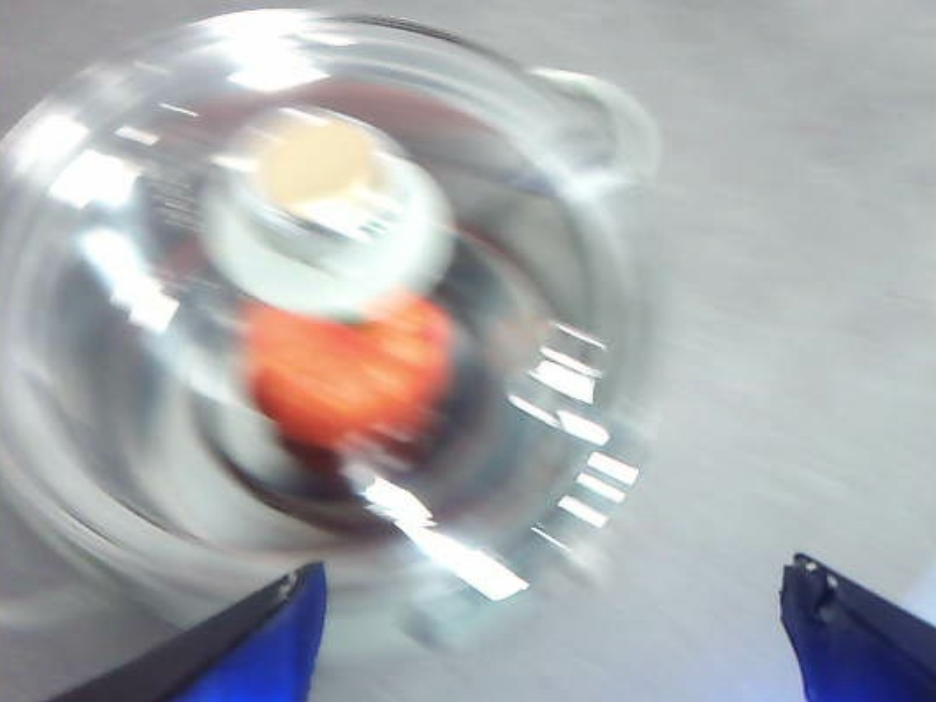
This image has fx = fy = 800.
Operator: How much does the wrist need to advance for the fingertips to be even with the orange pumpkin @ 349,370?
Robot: 18.7 cm
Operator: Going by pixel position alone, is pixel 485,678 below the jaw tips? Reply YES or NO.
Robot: YES
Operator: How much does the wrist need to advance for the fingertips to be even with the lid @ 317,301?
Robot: 14.1 cm
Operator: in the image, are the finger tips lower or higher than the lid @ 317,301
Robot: Lower
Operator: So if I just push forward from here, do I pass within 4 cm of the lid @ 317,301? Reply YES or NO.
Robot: NO
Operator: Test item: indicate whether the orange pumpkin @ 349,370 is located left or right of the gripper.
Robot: Left
